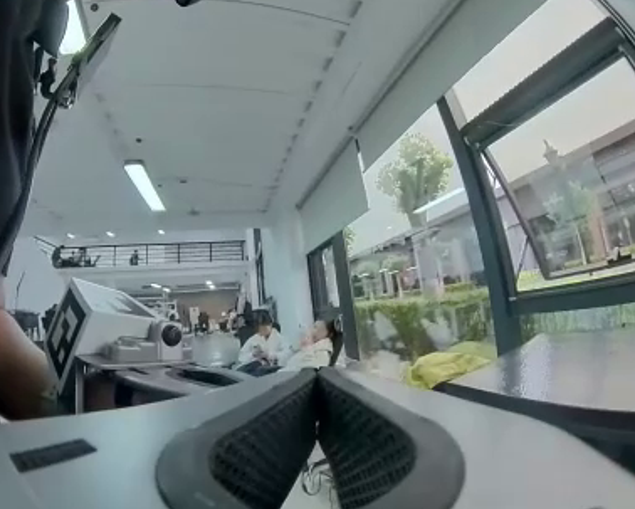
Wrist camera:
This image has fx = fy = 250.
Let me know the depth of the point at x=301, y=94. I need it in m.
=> Around 1.954 m.
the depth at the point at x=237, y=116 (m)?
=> Its depth is about 2.109 m.
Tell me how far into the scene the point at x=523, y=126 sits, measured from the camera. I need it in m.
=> Around 0.904 m.
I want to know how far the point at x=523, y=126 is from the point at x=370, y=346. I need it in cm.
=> About 200.7 cm apart.
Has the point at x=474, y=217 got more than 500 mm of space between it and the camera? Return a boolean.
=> true
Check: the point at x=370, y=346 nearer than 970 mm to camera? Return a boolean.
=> false
